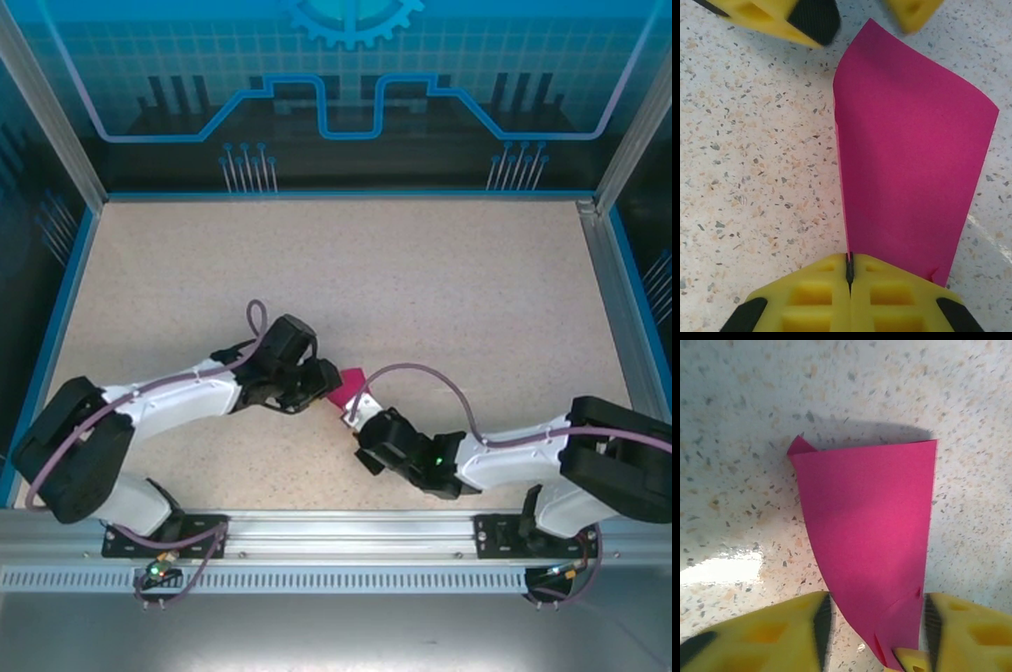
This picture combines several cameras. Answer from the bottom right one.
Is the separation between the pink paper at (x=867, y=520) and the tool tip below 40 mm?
No
